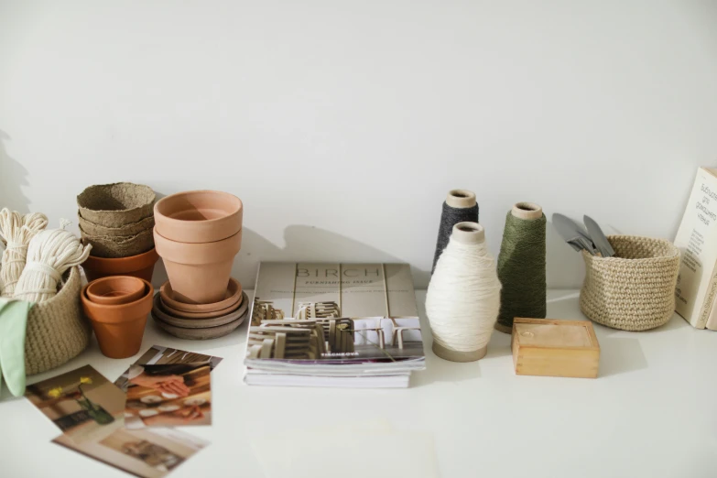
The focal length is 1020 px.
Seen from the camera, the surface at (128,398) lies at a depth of 1.2 m.
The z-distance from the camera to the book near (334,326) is 1.3 m.
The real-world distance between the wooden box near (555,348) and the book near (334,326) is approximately 0.3 m.
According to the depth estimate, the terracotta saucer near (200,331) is 1.3 m from the camera.
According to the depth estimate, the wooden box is 1.3 m from the camera.
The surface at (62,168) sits 1.4 m from the camera.
